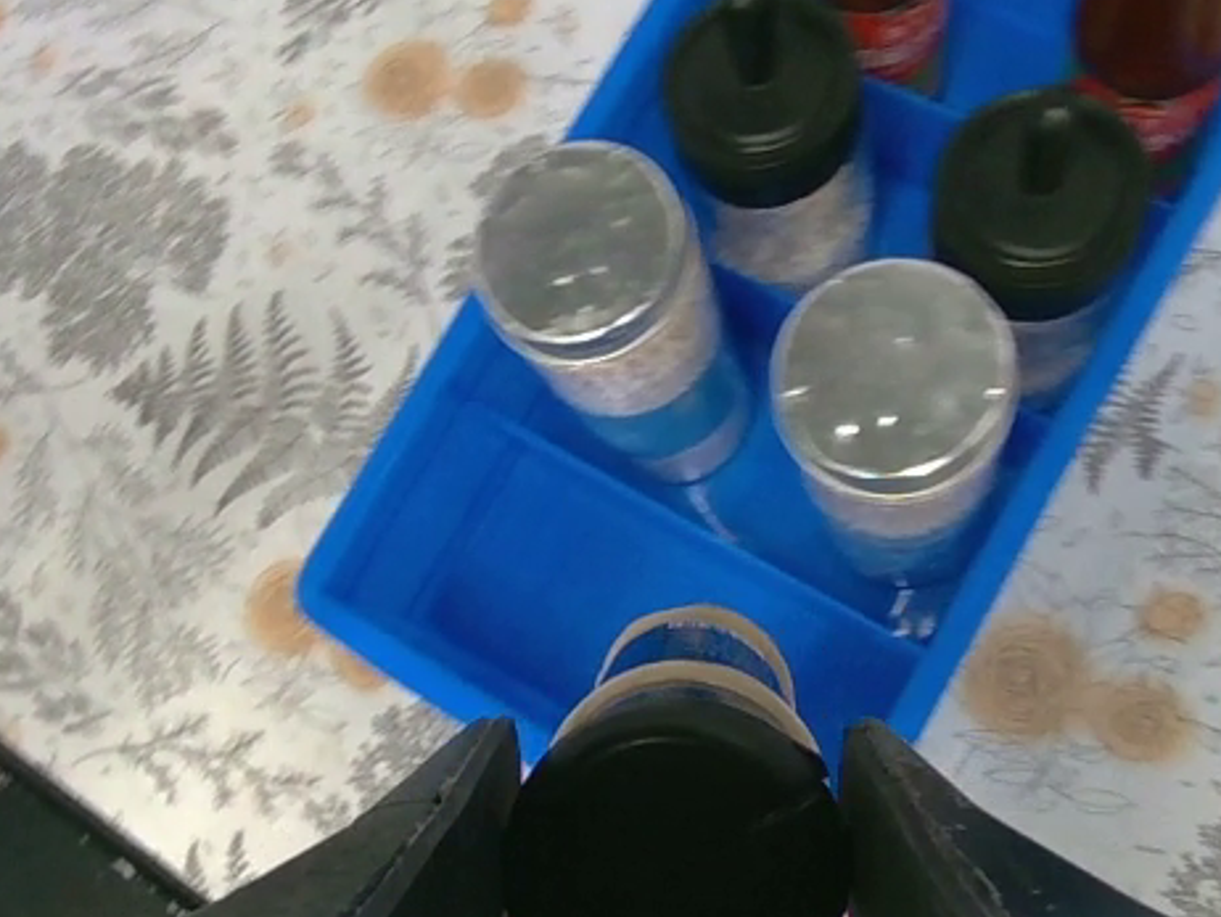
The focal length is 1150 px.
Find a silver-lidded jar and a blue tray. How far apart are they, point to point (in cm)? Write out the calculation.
Silver-lidded jar: pixel (593, 265), depth ≈ 29.6 cm
Blue tray: pixel (506, 543), depth ≈ 44.9 cm
Gap in the image plane ≈ 8.1 cm
Depth gap = 44.9 - 29.6 = 15.3 cm
Total distance = √(gap in the image plane² + depth gap²) = √(8.1² + 15.3²) = 17.3 cm
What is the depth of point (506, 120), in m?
0.49
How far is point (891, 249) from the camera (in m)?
0.44
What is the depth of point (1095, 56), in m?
0.34
